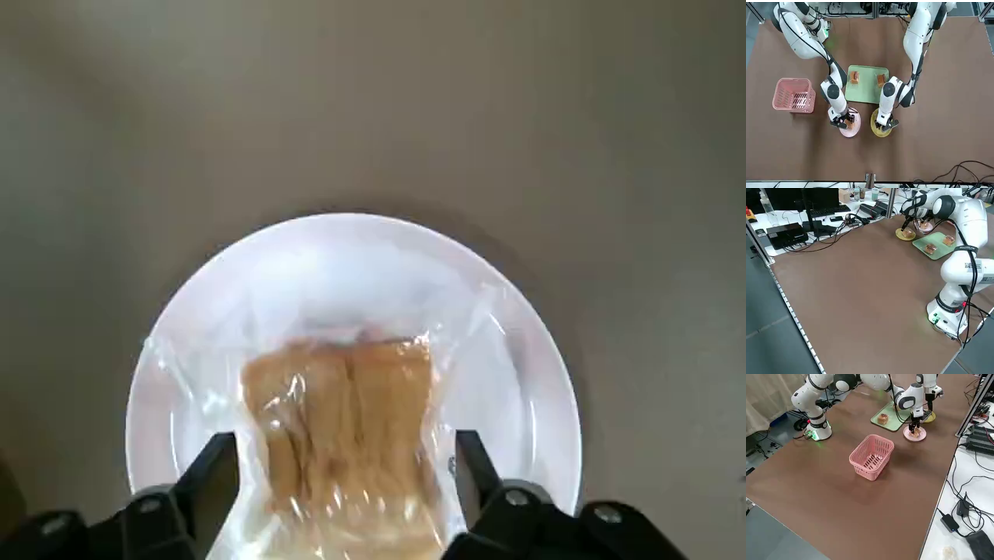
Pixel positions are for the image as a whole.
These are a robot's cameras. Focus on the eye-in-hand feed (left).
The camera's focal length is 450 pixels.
EE-frame vertical error the white plate located at (349, 247): Up: 0.06 m
axial distance tip to the white plate located at (349, 247): 0.04 m
